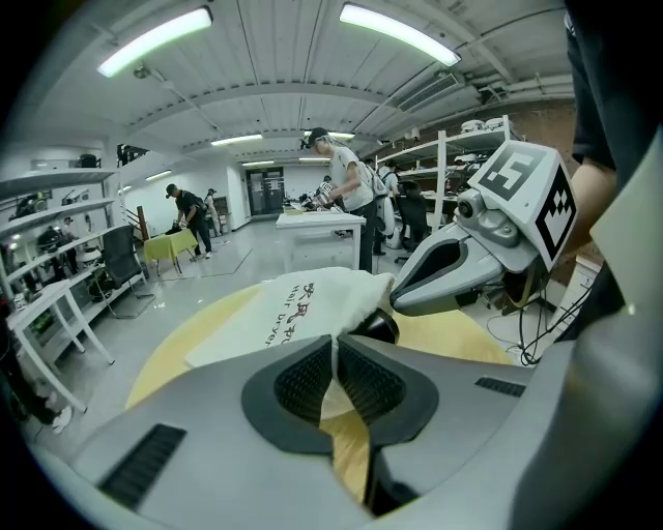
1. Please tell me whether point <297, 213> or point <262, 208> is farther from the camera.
Point <262, 208>, by depth.
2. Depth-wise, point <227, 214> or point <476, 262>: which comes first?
Point <476, 262> is in front.
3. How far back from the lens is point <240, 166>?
4.91 m.
